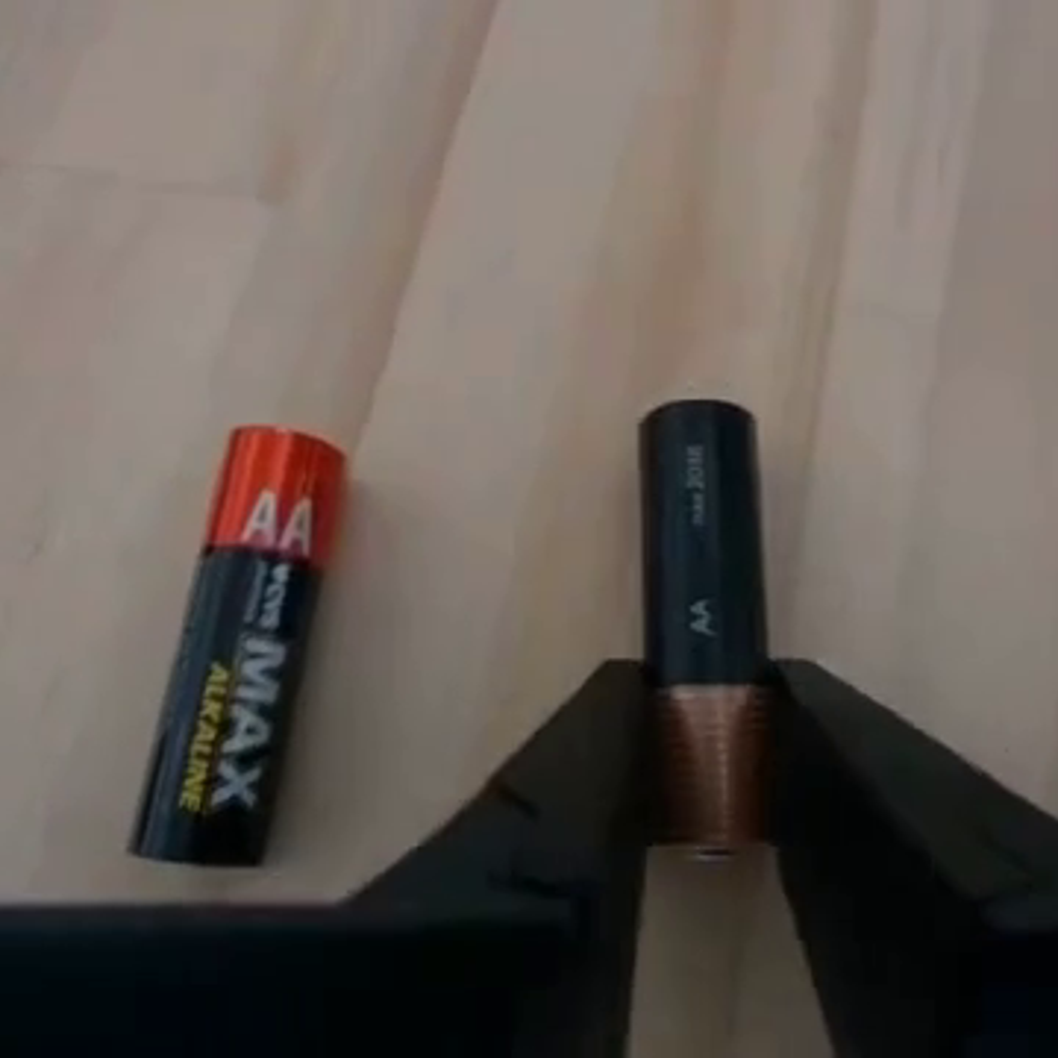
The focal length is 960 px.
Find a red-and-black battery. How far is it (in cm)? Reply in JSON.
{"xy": [254, 648], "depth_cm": 9.1}
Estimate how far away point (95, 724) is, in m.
0.101
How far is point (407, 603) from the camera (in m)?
0.103
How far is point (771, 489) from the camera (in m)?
0.104
